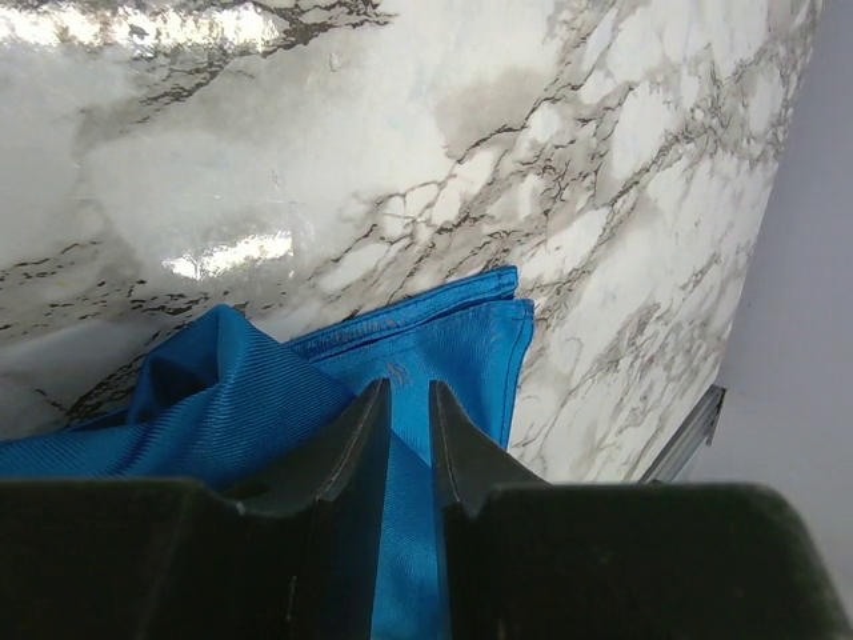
Point to the napkin, then give the depth in cm.
(453, 327), 18.1 cm
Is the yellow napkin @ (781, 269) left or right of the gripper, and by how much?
This photo doesn't show any yellow napkin.
